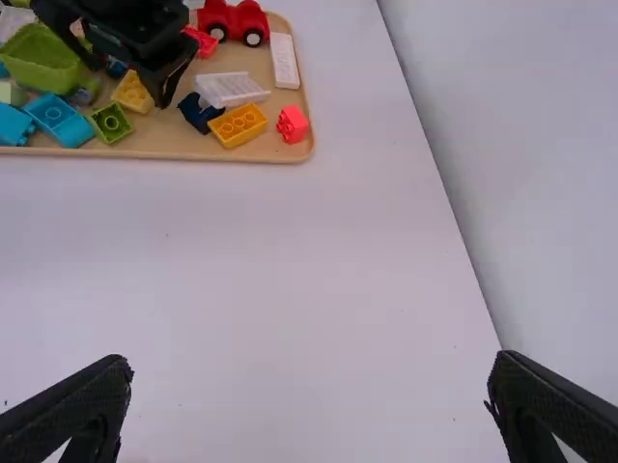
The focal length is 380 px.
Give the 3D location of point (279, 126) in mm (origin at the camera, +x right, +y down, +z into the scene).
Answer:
(-37, -133, 461)

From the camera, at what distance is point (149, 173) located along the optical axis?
0.40 metres

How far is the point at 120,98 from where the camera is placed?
398 mm

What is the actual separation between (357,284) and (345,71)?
1.089 ft

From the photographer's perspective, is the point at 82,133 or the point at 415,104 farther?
the point at 415,104

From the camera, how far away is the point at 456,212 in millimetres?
525

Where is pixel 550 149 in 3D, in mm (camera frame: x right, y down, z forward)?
(250, -91, 390)

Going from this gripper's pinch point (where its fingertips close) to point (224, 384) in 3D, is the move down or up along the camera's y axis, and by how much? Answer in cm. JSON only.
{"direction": "down", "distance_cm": 9.5}

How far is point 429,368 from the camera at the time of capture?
390 mm

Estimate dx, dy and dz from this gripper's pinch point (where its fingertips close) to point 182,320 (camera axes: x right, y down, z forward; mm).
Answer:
(-116, 42, 247)

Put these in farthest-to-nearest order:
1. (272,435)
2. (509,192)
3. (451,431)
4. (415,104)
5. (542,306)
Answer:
(415,104), (509,192), (542,306), (451,431), (272,435)

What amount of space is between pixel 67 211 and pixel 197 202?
12.0 cm

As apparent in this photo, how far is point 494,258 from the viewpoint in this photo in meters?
0.46

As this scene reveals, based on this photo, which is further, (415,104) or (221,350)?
(415,104)

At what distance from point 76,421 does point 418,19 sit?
68.5 centimetres

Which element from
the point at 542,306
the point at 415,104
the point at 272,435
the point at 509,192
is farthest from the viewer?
the point at 415,104

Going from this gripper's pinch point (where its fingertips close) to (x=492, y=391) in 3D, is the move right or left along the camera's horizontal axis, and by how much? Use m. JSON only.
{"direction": "right", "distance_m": 0.046}

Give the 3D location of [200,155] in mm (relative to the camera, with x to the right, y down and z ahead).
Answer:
(-120, -88, 414)

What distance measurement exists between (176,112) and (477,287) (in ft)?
1.35

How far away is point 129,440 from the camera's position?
0.960 ft

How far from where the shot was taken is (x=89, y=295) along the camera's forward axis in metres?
0.33

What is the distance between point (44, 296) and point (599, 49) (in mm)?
540

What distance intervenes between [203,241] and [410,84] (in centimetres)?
44.4

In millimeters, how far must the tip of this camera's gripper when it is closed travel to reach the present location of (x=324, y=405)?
278

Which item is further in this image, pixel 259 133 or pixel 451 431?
pixel 259 133

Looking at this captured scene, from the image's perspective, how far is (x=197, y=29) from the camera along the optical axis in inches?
19.54

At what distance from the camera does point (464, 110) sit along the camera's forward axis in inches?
19.92
